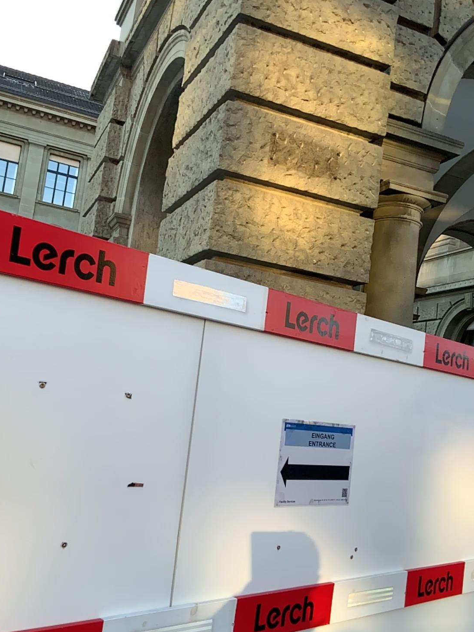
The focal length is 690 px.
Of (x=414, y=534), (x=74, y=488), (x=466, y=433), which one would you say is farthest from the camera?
(x=466, y=433)

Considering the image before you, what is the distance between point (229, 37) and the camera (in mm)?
4482

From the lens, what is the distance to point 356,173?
467 cm

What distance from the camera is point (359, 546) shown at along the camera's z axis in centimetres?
268

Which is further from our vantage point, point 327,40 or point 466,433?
point 327,40

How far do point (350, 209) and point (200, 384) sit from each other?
2.81 m

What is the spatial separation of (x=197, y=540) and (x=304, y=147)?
3033 millimetres

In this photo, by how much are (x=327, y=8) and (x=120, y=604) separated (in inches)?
161

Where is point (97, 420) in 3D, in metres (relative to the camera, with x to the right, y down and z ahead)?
(-0.38, 0.28, 1.85)

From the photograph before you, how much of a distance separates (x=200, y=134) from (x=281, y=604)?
10.6ft

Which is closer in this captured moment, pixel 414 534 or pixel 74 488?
pixel 74 488

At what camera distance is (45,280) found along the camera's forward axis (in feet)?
5.67

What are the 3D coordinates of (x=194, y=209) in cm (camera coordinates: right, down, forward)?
(-28, -69, 447)

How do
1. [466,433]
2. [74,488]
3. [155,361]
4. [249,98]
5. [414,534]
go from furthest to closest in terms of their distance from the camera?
1. [249,98]
2. [466,433]
3. [414,534]
4. [155,361]
5. [74,488]

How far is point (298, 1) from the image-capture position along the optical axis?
458 centimetres

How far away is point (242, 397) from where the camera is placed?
2.23 meters

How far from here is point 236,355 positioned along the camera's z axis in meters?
2.21

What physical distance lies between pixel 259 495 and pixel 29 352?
0.97 meters

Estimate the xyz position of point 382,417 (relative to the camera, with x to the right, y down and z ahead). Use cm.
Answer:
(59, 41, 279)

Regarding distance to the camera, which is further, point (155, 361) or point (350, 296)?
point (350, 296)

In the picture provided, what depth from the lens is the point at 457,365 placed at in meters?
3.21

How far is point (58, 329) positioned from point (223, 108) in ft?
9.74

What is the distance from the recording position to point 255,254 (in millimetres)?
4309
